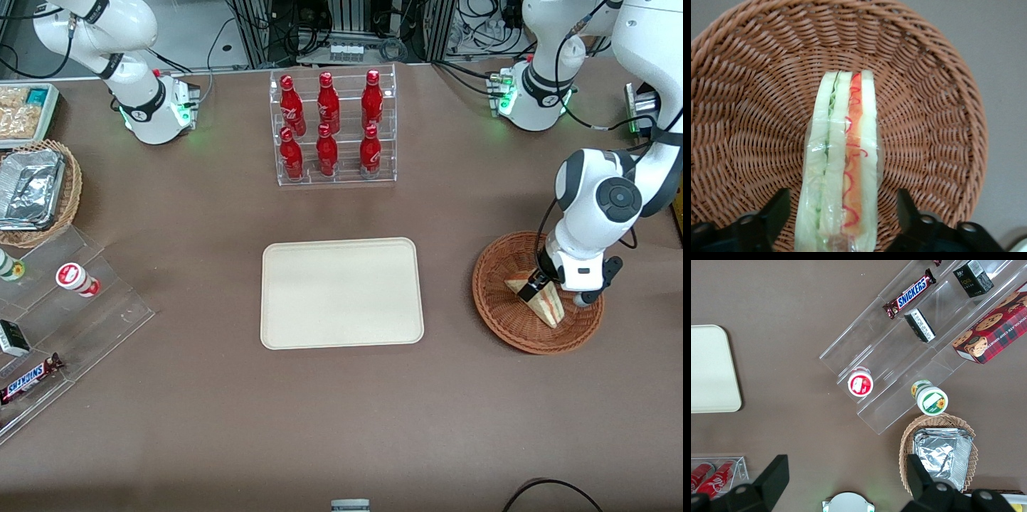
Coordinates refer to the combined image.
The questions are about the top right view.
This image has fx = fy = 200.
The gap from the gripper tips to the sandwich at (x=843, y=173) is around 3.7 cm.
